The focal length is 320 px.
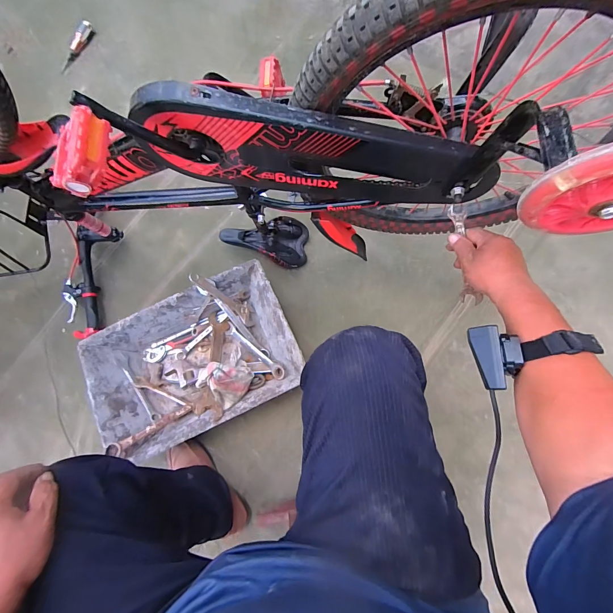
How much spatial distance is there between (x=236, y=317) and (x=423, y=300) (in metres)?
0.471

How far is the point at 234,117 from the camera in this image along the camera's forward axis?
36.7cm

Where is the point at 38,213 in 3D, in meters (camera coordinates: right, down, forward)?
(-0.607, -0.212, 0.731)

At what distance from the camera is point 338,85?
1.159 ft

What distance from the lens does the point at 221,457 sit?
801mm

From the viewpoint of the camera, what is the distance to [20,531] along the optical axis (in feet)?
1.071

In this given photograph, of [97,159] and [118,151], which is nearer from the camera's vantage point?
[97,159]

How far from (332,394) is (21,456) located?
93.5 centimetres

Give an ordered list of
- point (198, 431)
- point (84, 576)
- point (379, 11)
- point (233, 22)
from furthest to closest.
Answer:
point (233, 22) → point (198, 431) → point (84, 576) → point (379, 11)

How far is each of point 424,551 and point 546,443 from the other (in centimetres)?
15.6

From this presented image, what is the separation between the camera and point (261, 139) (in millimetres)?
403

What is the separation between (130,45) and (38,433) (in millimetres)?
1192

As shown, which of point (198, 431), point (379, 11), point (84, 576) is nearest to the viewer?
point (379, 11)

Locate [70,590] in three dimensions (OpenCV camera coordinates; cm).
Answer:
(-26.3, 31.6, 36.0)

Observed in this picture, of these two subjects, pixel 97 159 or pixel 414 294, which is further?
pixel 414 294

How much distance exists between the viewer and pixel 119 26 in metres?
1.052

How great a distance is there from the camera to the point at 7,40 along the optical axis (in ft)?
3.332

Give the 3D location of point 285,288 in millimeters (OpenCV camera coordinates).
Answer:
(-55, -48, 860)

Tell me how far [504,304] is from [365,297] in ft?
1.500

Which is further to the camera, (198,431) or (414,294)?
(414,294)

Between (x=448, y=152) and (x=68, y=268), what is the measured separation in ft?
3.218

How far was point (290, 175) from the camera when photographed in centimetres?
46.8

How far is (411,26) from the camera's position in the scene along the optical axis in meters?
0.288
